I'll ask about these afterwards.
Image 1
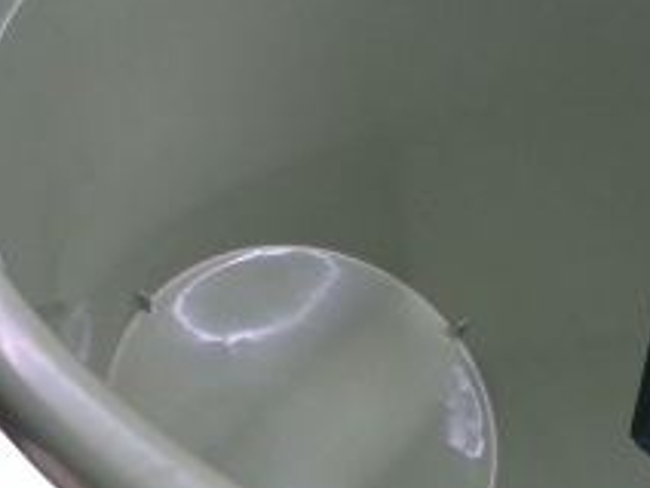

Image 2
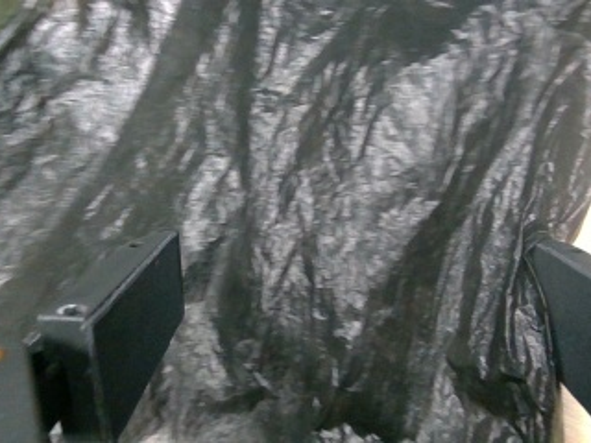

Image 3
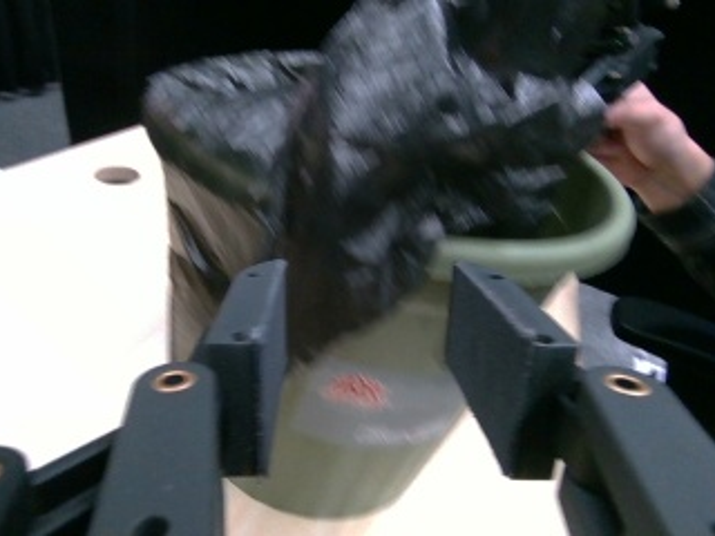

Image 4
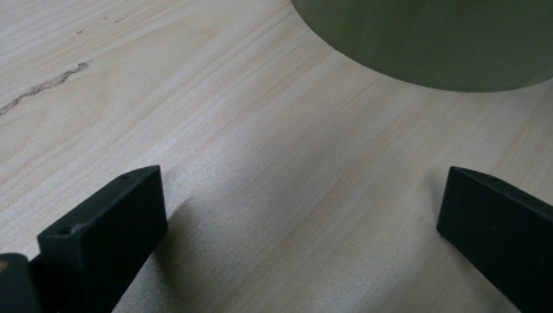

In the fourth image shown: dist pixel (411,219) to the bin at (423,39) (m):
0.07
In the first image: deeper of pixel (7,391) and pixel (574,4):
pixel (574,4)
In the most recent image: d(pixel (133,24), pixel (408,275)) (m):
0.17
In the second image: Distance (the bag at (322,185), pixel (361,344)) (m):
0.05
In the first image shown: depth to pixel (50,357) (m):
0.06
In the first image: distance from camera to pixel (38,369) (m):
0.06
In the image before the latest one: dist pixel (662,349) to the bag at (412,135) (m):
0.51
